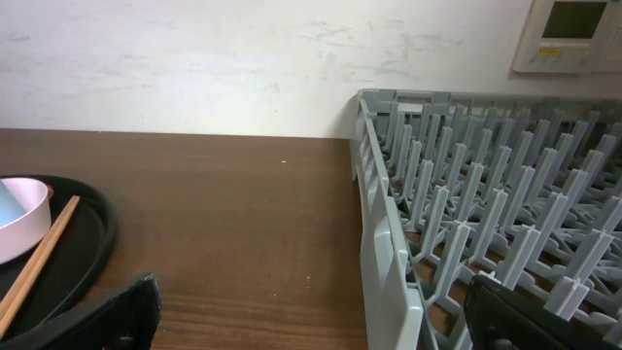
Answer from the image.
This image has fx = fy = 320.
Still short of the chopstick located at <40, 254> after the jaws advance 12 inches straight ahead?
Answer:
No.
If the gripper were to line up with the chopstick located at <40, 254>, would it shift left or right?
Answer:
left
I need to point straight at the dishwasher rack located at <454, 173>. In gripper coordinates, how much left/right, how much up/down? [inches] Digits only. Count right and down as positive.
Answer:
(7.1, 3.6)
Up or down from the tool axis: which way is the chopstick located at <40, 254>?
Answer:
down
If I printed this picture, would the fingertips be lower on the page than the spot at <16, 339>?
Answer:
No.
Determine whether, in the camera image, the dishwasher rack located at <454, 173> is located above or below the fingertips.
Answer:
Above.
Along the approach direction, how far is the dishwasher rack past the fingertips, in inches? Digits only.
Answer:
11.3
